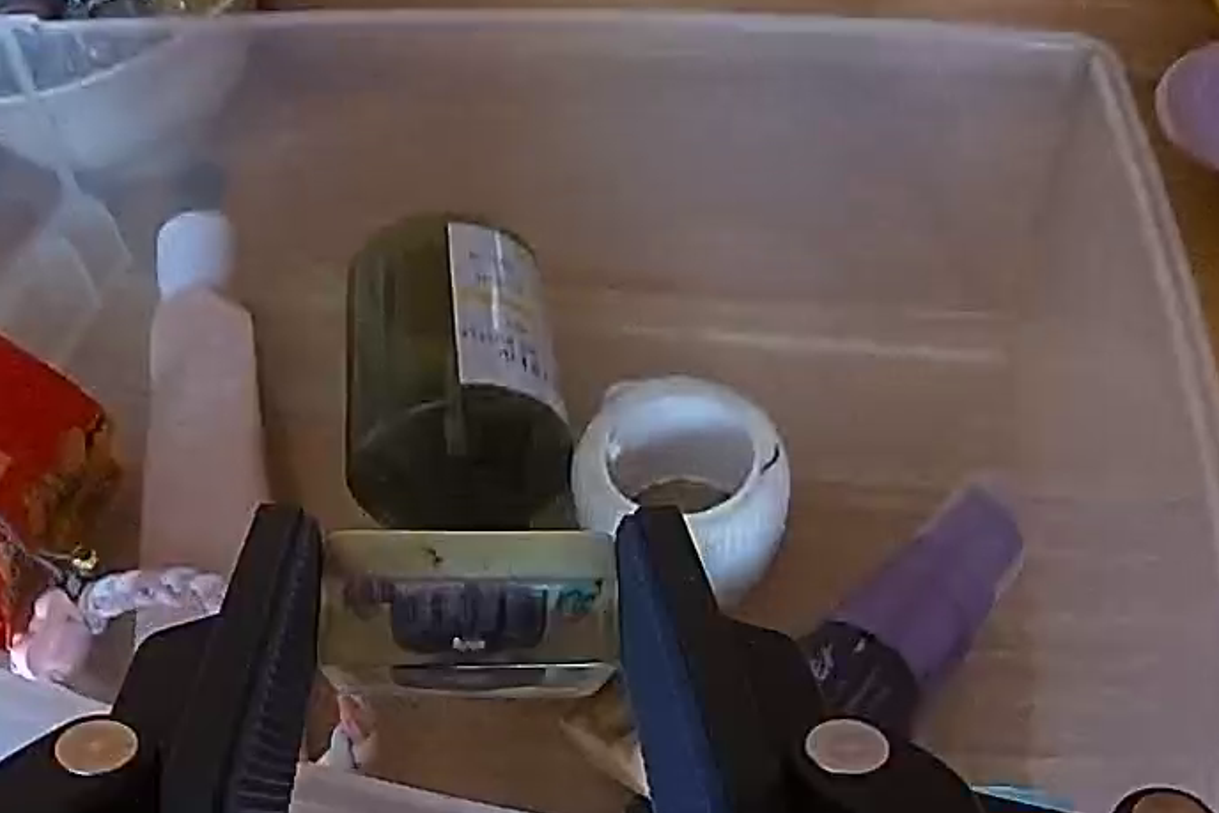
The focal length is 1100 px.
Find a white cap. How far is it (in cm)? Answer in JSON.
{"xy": [684, 470], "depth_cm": 18.6}
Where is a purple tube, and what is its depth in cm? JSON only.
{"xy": [929, 596], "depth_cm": 16.0}
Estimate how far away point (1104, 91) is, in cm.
17.0
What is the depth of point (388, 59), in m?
0.229
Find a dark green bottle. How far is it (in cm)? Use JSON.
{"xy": [454, 365], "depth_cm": 18.7}
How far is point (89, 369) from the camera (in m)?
0.261
